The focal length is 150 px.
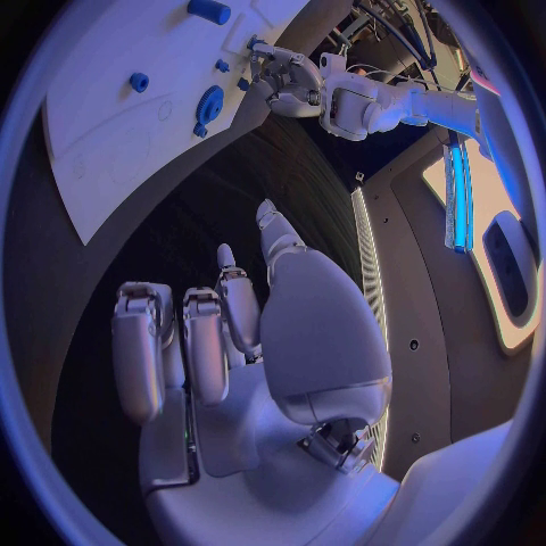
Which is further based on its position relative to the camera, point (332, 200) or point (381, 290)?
point (332, 200)

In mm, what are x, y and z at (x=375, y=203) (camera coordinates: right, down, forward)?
(1770, -922, 2085)

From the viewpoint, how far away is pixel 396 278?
4.389 feet

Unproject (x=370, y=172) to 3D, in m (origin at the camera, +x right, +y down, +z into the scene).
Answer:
(2.011, -1.595, 2.417)

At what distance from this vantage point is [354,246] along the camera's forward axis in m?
1.88

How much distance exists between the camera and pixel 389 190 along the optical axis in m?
1.90

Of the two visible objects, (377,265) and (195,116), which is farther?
(377,265)

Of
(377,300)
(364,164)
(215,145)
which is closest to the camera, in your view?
(215,145)

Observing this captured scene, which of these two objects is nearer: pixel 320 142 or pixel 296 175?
pixel 296 175

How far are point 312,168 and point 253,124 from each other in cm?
154.4

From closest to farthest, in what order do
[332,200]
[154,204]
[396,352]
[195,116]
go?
[195,116]
[154,204]
[396,352]
[332,200]

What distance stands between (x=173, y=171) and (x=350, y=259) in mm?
1823

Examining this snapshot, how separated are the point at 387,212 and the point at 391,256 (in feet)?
2.25

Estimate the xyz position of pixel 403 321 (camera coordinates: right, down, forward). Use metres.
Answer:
(1.272, 0.370, 1.099)

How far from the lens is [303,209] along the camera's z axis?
1312mm

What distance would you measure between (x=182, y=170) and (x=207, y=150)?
0.323 feet

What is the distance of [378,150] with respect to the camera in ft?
6.82

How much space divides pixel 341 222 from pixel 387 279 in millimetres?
806

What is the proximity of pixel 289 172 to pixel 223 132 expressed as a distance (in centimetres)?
117.2

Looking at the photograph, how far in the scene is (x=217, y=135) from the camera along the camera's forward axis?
13.49 inches

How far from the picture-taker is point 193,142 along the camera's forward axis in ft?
0.80

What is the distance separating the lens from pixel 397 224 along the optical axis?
5.139 ft

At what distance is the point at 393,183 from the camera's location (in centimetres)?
186.7
